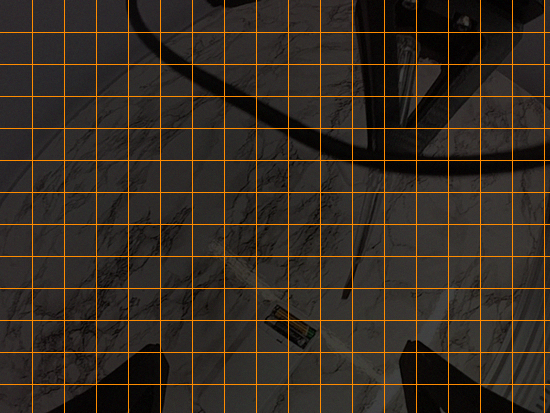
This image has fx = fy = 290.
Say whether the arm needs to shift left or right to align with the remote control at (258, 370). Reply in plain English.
To center on the remote control at (258, 370), the arm must translate left.

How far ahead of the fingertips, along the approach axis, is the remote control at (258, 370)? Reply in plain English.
The forward offset of the remote control at (258, 370) from the gripper's fingertips along the gripper's pointing direction is 9.4cm.

